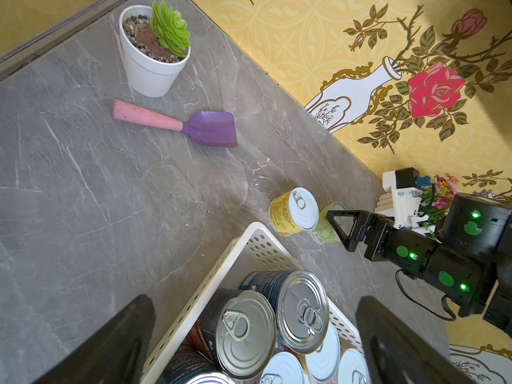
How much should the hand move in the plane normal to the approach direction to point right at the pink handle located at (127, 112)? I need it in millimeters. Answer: Go 177mm to the left and 38mm up.
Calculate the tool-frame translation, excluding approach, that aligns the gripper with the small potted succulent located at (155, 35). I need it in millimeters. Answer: Move 129mm to the left and 127mm up.
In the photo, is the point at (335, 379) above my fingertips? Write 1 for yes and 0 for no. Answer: 0.
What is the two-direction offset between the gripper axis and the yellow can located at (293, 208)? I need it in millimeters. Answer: Move 75mm to the right and 116mm down.
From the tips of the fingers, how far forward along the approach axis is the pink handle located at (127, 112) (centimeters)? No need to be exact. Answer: Something like 25cm.
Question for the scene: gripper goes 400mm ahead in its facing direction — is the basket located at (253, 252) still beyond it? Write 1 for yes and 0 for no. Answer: 0
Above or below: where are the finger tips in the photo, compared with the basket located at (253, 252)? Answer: In the photo, the finger tips are below the basket located at (253, 252).
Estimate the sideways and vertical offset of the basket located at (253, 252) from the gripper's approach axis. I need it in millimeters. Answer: Shift 3mm to the right and 165mm down.
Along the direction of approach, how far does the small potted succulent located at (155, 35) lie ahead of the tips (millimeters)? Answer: Looks like 278mm.
